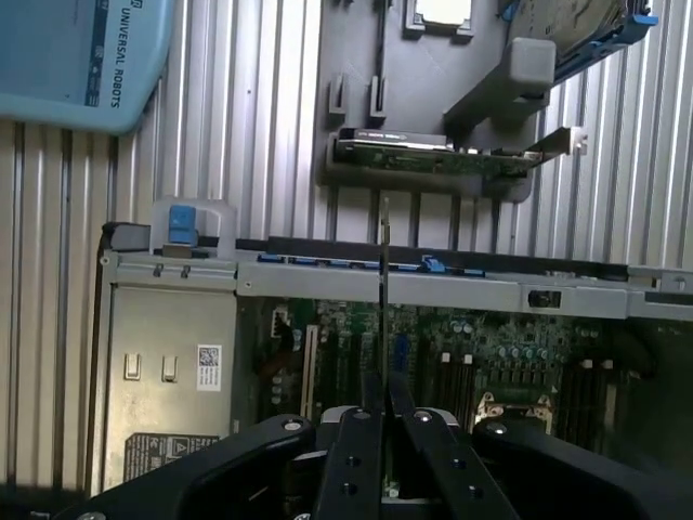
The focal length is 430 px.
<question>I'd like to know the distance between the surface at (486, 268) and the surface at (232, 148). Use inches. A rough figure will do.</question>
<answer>About 10 in.</answer>
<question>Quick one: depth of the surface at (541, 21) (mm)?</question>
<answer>The depth is 336 mm.</answer>
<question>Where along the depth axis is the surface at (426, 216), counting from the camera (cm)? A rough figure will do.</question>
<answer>Estimated at 41 cm.</answer>
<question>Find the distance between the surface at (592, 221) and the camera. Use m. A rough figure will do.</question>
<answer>Estimated at 0.43 m.</answer>
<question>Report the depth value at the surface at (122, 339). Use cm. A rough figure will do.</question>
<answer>23 cm or so.</answer>
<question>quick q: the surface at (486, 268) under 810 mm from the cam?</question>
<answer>yes</answer>
